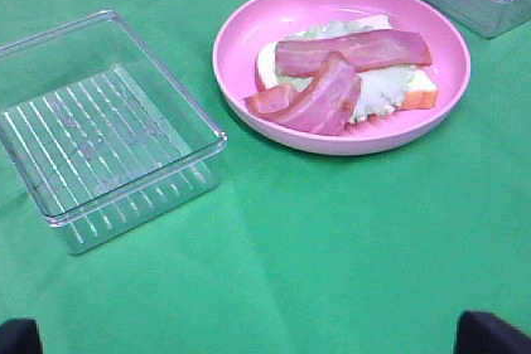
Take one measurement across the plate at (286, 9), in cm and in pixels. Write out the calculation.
Actual size ~ 20.7 cm
Edges: (213, 67), (469, 67)
Size in pixels = 469 - 213 = 256 px
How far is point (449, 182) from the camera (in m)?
0.464
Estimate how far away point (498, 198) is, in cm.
45.3
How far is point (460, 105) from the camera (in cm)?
51.6
